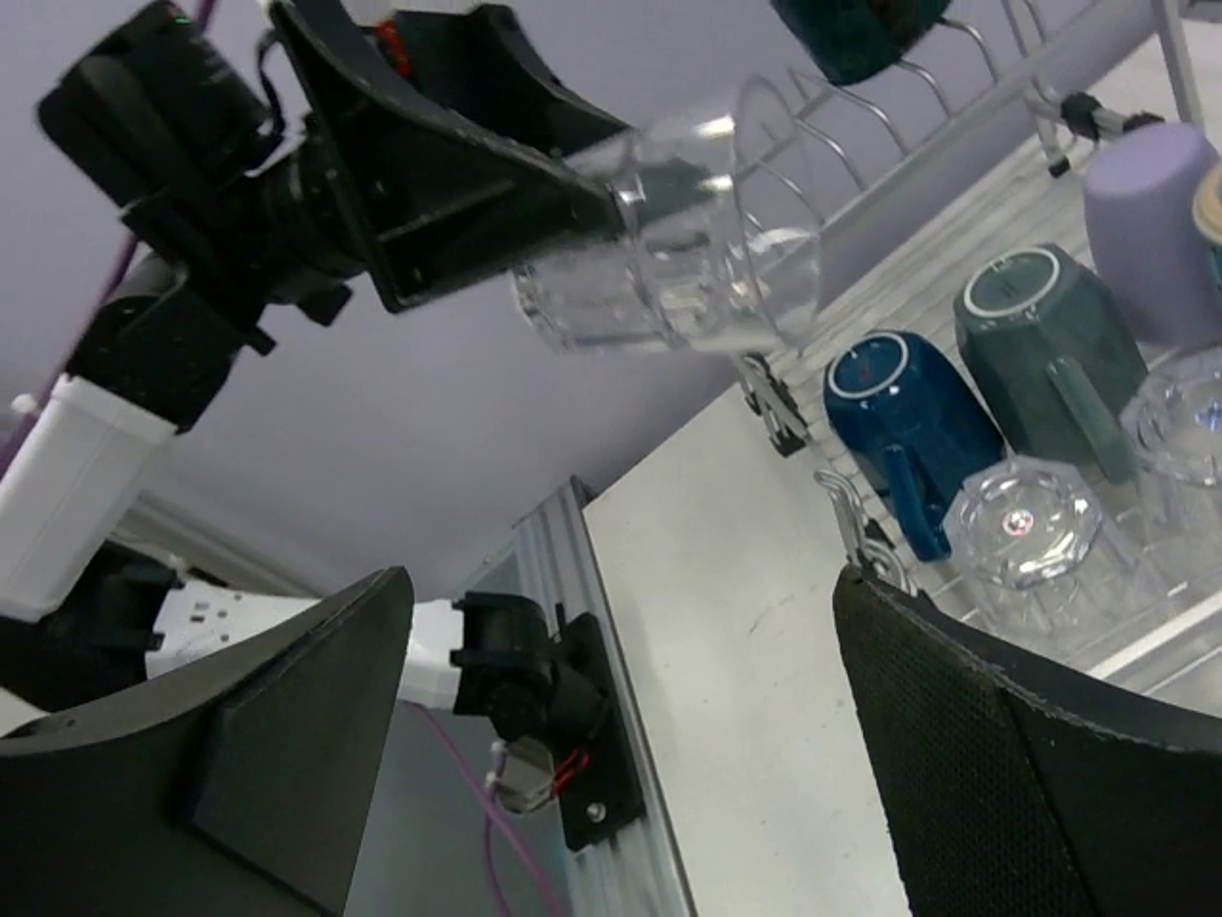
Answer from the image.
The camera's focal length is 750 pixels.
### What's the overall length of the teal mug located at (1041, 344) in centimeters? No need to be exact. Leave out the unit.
13

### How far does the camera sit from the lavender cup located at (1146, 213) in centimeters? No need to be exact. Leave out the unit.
37

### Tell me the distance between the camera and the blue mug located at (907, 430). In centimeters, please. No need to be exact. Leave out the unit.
40

